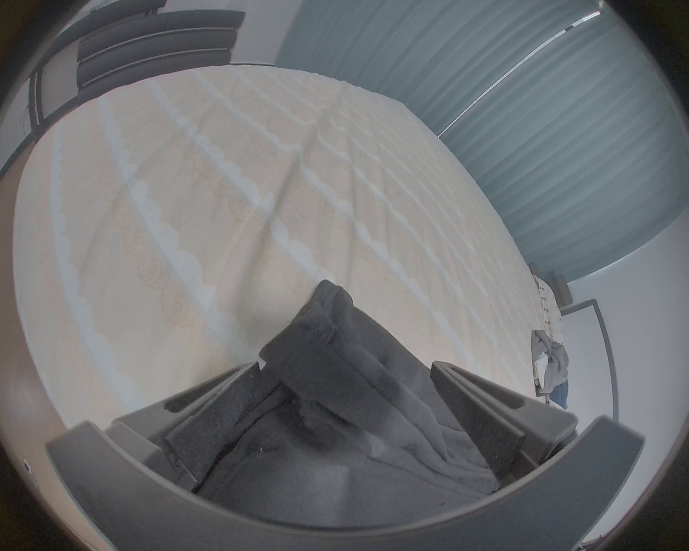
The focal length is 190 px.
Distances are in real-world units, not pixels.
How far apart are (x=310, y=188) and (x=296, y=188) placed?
0.62 inches

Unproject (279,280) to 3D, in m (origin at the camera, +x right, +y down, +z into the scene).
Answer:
(-0.046, 0.004, 0.128)

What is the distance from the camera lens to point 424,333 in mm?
184

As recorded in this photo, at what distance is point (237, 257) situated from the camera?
116 mm

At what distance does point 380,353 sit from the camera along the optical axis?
0.137 m

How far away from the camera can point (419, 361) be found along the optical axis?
0.155 metres

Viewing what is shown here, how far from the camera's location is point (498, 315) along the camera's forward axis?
31.8cm

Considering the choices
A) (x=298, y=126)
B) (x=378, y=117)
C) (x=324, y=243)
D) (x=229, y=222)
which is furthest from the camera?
(x=378, y=117)

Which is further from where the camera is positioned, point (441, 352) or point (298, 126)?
point (298, 126)

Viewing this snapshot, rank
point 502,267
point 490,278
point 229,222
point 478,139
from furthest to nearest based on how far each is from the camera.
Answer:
point 478,139, point 502,267, point 490,278, point 229,222

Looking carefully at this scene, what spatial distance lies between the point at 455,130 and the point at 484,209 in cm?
83.5

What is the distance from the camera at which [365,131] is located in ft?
1.026

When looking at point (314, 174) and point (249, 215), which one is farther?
point (314, 174)

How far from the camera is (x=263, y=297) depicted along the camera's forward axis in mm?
118

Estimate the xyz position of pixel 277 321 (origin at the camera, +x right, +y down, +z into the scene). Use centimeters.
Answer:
(-4.4, 3.0, 11.8)

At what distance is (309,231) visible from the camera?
15.7cm

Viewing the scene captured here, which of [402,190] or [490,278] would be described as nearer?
[402,190]

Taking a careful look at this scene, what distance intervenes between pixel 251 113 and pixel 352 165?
15.8 centimetres

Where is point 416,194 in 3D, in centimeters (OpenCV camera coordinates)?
(12.8, -14.3, 29.9)

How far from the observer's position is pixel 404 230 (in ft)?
0.764

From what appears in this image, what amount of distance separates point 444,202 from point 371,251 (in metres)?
0.291

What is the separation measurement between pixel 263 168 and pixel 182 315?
0.477ft

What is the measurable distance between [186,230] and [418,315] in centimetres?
22.0
